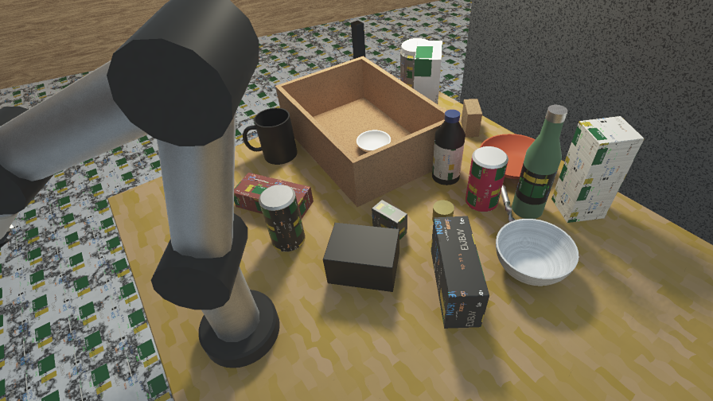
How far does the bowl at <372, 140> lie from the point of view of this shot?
I'd estimate 103.1cm.

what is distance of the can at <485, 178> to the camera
Estimated at 77.6cm.

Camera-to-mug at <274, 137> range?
It's about 94.5cm away.

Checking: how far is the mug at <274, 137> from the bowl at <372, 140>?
It's about 24.3cm.

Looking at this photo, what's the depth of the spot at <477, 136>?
102.3cm from the camera.

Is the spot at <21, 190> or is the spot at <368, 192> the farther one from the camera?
Probably the spot at <368, 192>.

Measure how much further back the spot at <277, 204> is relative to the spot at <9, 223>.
The spot at <277, 204> is 16.0cm farther back.

